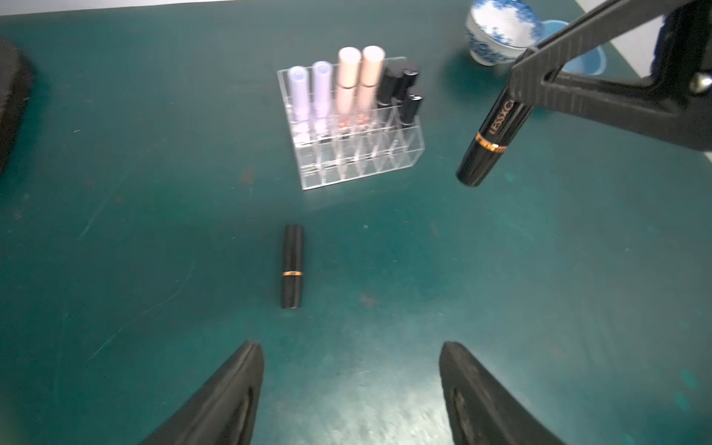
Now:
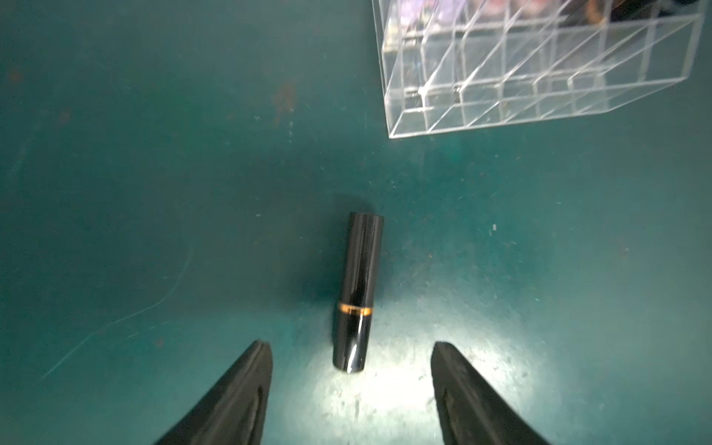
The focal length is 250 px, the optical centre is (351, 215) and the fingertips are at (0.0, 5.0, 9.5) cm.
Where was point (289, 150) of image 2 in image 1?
[251, 202]
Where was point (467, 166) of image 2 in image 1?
[347, 199]
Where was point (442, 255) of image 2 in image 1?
[340, 244]
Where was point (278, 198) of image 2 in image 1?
[245, 227]
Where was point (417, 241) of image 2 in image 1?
[326, 240]
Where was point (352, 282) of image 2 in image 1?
[290, 259]
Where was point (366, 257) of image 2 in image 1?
[296, 246]
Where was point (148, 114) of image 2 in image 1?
[169, 193]
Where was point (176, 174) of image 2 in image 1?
[185, 222]
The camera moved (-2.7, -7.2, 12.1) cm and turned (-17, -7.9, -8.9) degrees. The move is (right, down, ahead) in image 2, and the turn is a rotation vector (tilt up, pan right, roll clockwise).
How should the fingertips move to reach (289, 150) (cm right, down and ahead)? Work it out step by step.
Same point in image 1: (251, 202)
Lens distortion: small
Without the rotation = (251, 202) rotated by (17, 7.9, 8.9) degrees = (293, 113)
Shift in y = 113 - 150 = -37 px
Pixels from centre = 113 - 215 = -102 px
Depth = (focal length · move down - pixels from centre · move ahead) / shift = (250 · (-7.2) - (-102) · 12.1) / (-37) = (-1800 - (-1234.2)) / (-37) = -565.8 / (-37) = 15.3 cm
Right of the camera ≈ -3.8 cm
Down from the camera ≈ -3.8 cm
From the fingertips = (right, down, depth) - fingertips = (-3.8, -3.8, 15.3) - (0.0, 5.0, 9.5) = (-3.8, -8.8, 5.8) cm
Between the fingers? no
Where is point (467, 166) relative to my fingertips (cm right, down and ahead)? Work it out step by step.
Same point in image 1: (347, 199)
Lens distortion: small
Without the rotation = (347, 199) rotated by (17, 7.9, 8.9) degrees = (391, 123)
Shift in x = 391 - 467 = -76 px
Pixels from centre = 391 - 351 = 40 px
Depth = (focal length · move right - pixels from centre · move ahead) / shift = (250 · (-2.7) - 40 · 12.1) / (-76) = (-675 - 484) / (-76) = -1159 / (-76) = 15.2 cm
Right of the camera ≈ 7.1 cm
Down from the camera ≈ -2.8 cm
From the fingertips = (right, down, depth) - fingertips = (7.1, -2.8, 15.2) - (0.0, 5.0, 9.5) = (7.1, -7.8, 5.7) cm
Between the fingers? no
